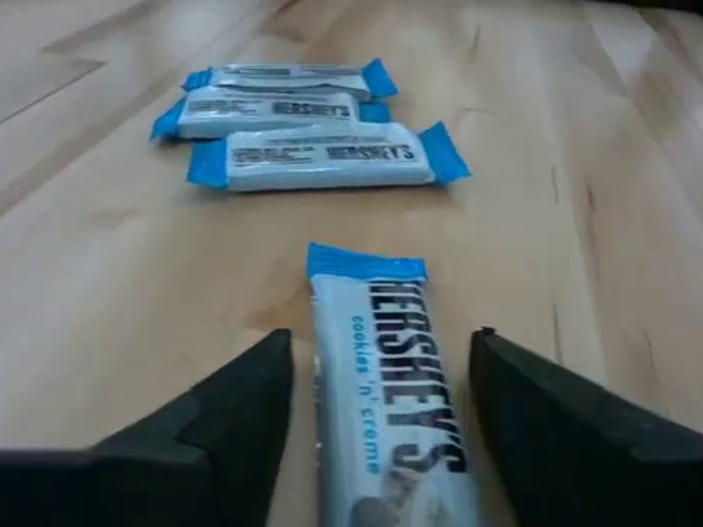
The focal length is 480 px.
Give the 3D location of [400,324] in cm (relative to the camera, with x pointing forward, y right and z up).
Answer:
(9.5, 1.0, -1.2)

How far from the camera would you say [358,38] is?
0.823ft

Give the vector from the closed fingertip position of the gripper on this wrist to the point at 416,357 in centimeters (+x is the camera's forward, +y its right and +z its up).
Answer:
(-1.9, 0.5, 0.2)

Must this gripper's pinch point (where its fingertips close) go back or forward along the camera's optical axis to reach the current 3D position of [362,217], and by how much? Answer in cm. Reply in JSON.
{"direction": "forward", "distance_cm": 2.6}

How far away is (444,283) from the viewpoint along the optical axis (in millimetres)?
117

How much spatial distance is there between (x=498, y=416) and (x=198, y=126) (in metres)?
0.15

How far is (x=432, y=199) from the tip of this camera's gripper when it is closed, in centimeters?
5.5

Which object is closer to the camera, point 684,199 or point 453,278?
point 453,278

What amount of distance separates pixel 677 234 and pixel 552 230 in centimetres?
3.7

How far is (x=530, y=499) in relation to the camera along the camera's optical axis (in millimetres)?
79

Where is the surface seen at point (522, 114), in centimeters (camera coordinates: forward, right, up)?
(19.1, 6.8, 5.9)

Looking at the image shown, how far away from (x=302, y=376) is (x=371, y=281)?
0.083 ft

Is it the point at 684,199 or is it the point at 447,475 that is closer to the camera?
the point at 447,475

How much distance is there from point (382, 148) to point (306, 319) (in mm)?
68

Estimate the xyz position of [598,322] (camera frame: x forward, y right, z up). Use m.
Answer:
(0.111, 0.057, -0.014)

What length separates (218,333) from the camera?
0.332 ft

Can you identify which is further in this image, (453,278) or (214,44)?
(214,44)

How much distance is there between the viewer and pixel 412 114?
0.610 ft

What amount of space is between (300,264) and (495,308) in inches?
1.88

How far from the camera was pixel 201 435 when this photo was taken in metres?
0.06

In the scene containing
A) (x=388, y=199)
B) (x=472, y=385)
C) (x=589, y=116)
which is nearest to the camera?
(x=472, y=385)

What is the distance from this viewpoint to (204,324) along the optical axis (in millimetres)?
102

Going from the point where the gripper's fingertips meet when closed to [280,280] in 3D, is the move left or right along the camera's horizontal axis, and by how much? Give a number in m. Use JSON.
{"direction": "left", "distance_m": 0.024}

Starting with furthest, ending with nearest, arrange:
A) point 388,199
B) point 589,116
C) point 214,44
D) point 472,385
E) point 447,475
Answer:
point 214,44 > point 589,116 > point 388,199 > point 472,385 > point 447,475

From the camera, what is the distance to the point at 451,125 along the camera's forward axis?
0.591 feet

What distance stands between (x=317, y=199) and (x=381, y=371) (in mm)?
67

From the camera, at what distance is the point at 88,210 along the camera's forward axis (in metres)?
0.12
